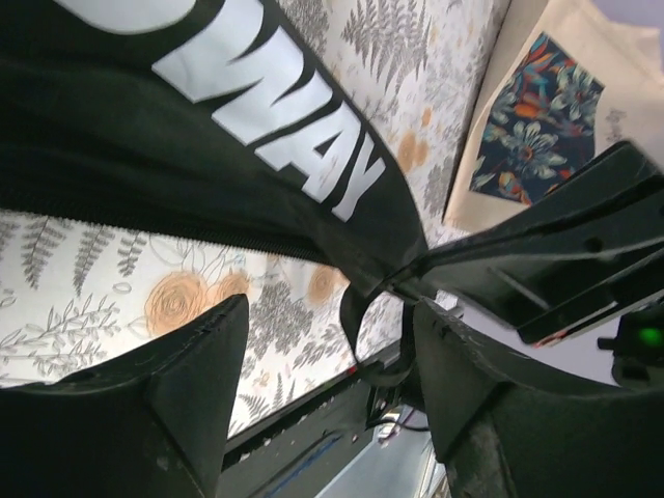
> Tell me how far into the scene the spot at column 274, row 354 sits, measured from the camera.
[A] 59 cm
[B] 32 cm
B
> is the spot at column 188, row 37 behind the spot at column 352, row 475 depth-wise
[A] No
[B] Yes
A
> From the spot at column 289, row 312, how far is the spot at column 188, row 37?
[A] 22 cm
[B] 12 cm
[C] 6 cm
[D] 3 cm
A
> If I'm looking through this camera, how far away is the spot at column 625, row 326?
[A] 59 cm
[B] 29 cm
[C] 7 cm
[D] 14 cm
B
